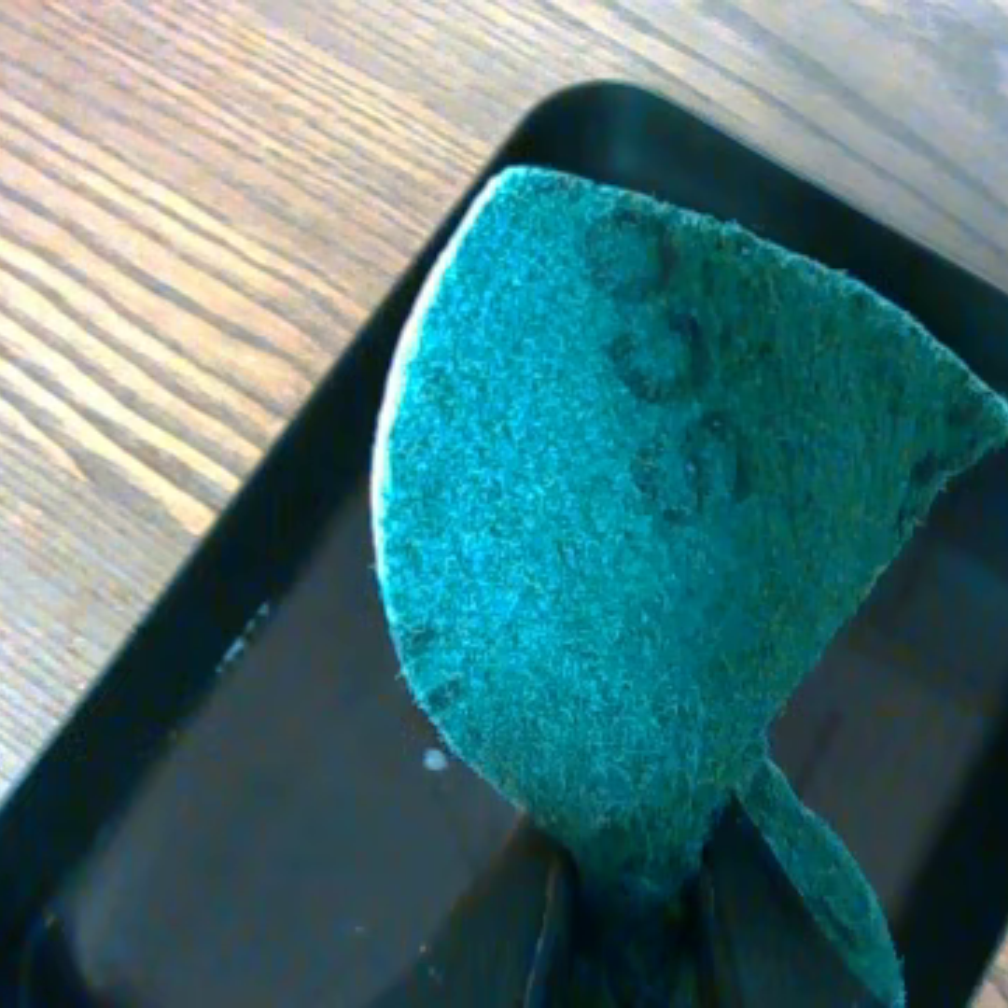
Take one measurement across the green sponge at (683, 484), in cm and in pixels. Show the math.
True size: about 5.8 cm
Endpoints: (604, 897), (733, 229)
Size in the image = sqrt((733 - 604)^2 + (897 - 229)^2) = 680 px
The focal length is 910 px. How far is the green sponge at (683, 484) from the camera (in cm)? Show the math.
Distance from the camera = focal length * true size / size in the image = 910 * 5.8 / 680 = 7.8 cm
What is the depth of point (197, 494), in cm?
24.0
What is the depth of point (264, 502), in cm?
20.5
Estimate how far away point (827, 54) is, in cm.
28.0
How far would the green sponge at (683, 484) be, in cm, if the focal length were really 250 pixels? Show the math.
Distance from the camera = focal length * true size / size in the image = 250 * 5.8 / 680 = 2.1 cm
